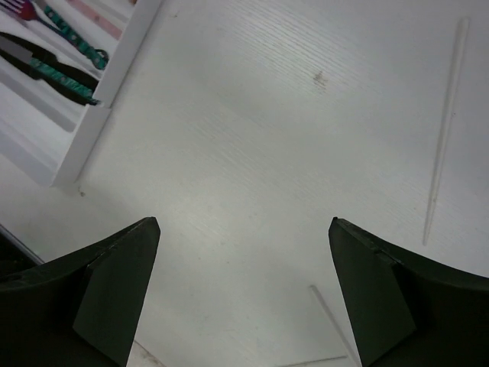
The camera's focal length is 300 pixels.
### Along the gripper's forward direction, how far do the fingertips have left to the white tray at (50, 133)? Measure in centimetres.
25.1 cm forward.

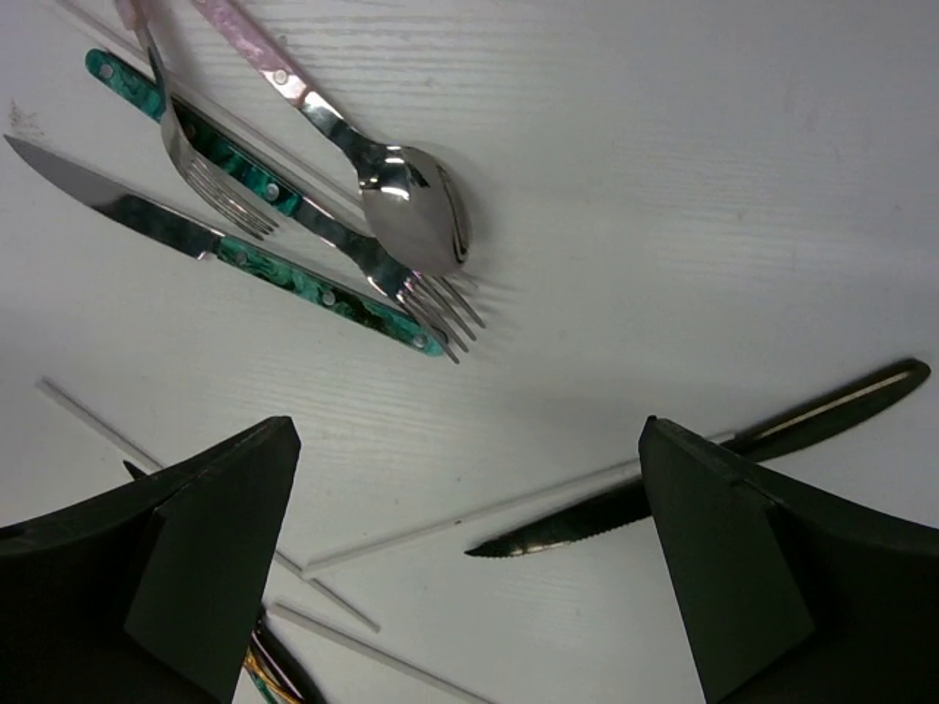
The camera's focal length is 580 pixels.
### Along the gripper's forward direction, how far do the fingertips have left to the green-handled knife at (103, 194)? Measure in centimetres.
15.3 cm forward.

